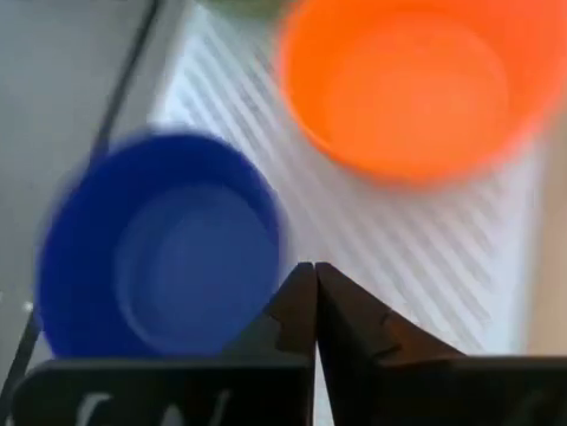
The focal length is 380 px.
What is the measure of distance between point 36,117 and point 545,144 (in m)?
1.925

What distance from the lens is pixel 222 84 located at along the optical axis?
9.62 inches

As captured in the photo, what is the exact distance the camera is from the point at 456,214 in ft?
0.615

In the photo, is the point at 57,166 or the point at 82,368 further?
the point at 57,166

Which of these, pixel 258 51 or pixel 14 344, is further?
pixel 14 344

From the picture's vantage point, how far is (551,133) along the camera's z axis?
33.5 centimetres

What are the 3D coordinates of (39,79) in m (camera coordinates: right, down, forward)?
(-1.121, -0.611, 1.742)

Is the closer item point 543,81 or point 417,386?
point 417,386

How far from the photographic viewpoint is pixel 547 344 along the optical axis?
0.292 meters

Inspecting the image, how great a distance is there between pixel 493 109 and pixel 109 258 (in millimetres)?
214

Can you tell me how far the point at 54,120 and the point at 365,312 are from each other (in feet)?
6.297

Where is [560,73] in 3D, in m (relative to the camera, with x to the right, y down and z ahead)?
(0.108, -0.054, 0.148)

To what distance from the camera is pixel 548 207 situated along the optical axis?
31.9 centimetres

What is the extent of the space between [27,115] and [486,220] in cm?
200.7

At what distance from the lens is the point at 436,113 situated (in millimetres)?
203

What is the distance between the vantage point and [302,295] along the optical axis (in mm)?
83

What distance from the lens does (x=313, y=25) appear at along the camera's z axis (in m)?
0.190

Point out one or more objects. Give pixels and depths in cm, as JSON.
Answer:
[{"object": "orange bowl", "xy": [419, 82], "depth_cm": 20.9}, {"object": "blue bowl", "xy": [162, 260], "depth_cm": 21.7}]
